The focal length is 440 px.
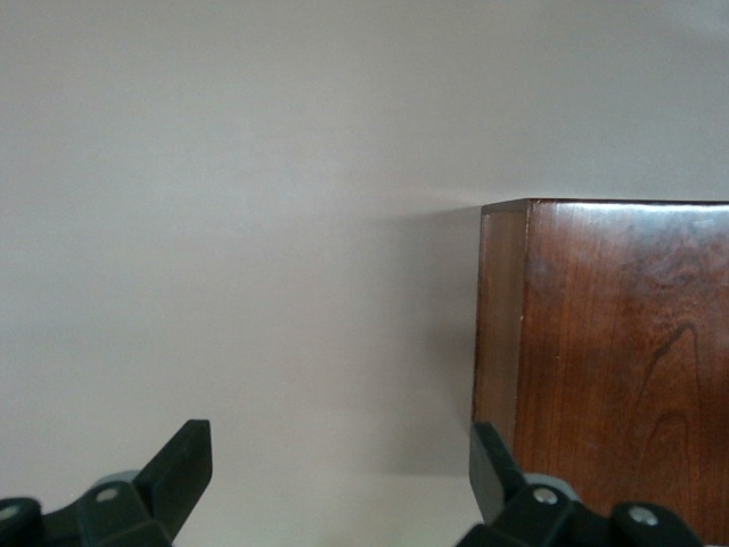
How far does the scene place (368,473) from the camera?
67.2 cm

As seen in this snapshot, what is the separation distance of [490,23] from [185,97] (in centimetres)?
43.2

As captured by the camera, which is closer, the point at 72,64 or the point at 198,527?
the point at 72,64

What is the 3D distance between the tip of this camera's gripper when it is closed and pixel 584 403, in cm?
35.1

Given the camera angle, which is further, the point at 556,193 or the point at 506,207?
the point at 556,193

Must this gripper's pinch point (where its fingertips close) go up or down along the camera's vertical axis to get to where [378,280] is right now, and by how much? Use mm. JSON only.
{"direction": "up", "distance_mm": 59}

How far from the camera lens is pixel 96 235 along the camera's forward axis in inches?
25.53

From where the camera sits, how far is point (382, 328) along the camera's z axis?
2.115 ft

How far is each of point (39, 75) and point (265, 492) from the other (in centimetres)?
69.8

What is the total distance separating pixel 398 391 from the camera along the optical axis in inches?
25.78

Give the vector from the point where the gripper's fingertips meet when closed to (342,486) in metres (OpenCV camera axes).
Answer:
(-0.029, 0.257, 0.513)

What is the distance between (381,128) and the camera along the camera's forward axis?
611 mm

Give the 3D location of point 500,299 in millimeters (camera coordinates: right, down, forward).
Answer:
(150, 23, 500)

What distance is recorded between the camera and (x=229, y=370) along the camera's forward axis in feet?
2.177

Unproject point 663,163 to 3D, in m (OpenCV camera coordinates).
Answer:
(0.404, -0.157, 0.599)

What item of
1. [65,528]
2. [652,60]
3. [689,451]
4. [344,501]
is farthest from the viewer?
[344,501]

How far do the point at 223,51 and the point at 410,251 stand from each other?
1.248 feet

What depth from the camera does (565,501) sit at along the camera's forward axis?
0.347 ft

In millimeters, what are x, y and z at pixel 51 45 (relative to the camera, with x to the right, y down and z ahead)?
(-446, -329, 619)

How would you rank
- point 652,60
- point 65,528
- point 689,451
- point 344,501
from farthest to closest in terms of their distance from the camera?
point 344,501, point 652,60, point 689,451, point 65,528

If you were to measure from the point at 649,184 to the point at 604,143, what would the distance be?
85mm

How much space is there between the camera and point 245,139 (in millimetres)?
622

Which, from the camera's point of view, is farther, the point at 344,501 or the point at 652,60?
the point at 344,501

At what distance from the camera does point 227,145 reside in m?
0.624

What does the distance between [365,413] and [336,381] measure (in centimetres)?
6.5

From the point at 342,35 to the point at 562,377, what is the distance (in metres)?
0.512

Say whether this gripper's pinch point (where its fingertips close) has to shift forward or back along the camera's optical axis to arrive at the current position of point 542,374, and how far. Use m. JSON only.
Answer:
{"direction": "forward", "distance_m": 0.263}
